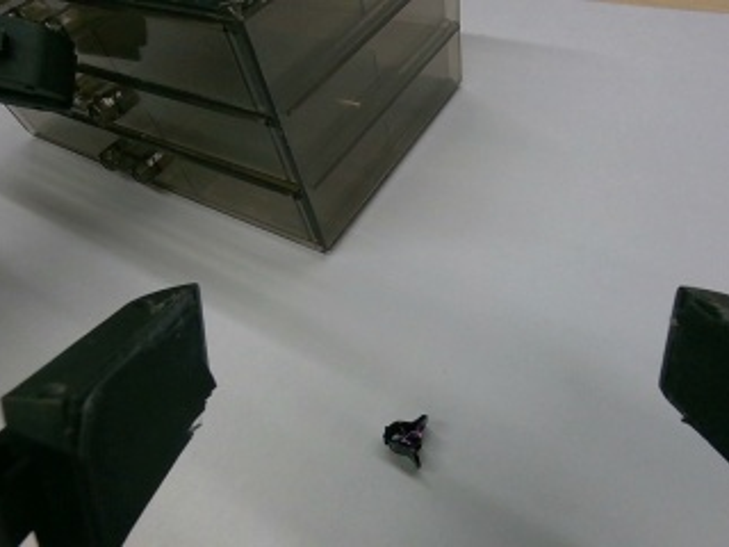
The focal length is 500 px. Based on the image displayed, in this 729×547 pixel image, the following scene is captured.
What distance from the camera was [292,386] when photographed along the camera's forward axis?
18.1 cm

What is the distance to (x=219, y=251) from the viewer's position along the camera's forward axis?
230 mm

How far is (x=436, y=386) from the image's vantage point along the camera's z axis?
0.171 meters

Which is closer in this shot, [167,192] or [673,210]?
[673,210]

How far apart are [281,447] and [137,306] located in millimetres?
106

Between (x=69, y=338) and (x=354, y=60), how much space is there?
6.44 inches

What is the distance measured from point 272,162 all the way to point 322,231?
0.035 m

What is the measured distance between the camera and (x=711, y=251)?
182 mm

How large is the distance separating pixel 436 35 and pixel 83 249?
0.652ft

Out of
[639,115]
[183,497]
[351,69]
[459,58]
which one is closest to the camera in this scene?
[183,497]

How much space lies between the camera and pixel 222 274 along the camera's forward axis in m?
0.220

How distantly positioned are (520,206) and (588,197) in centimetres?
2.9

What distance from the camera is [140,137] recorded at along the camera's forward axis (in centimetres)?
23.0

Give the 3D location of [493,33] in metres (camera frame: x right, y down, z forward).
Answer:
(0.079, -0.148, 0.300)

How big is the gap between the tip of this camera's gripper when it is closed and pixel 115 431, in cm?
6.8

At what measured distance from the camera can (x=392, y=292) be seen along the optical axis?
198 millimetres

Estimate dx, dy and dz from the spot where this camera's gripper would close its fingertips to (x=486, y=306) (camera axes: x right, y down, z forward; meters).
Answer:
(0.032, 0.006, 0.074)

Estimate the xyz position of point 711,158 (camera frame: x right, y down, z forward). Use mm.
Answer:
(153, -51, 209)

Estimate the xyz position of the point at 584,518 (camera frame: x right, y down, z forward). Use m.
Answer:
(0.063, 0.070, 0.138)

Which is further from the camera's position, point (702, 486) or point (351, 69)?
point (351, 69)

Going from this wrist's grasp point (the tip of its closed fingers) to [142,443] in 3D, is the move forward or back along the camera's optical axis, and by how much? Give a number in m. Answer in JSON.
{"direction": "back", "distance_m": 0.044}

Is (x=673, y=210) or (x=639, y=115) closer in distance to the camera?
(x=673, y=210)

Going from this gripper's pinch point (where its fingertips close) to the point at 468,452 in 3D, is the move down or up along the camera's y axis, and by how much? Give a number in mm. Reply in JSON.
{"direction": "down", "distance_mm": 50}

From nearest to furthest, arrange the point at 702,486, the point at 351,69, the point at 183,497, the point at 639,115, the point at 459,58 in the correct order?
the point at 702,486 < the point at 183,497 < the point at 351,69 < the point at 639,115 < the point at 459,58

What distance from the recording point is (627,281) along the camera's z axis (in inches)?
7.11

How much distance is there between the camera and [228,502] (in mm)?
160

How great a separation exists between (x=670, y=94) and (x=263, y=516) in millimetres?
261
